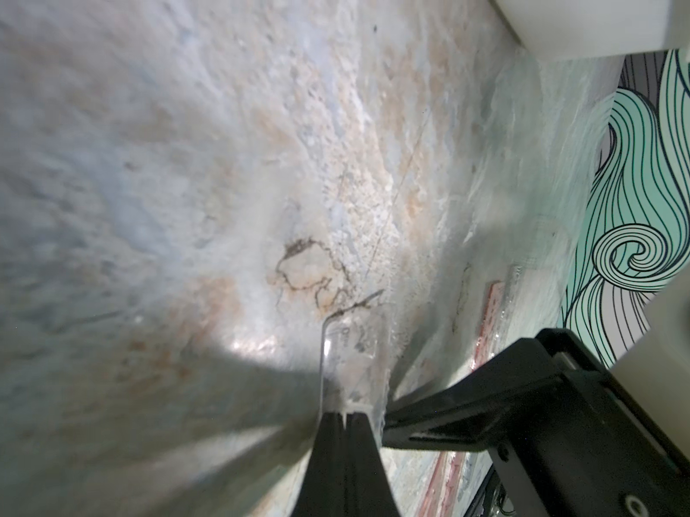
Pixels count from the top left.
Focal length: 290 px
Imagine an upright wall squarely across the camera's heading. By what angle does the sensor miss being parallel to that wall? ~42°
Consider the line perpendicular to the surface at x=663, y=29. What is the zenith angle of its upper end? ~78°
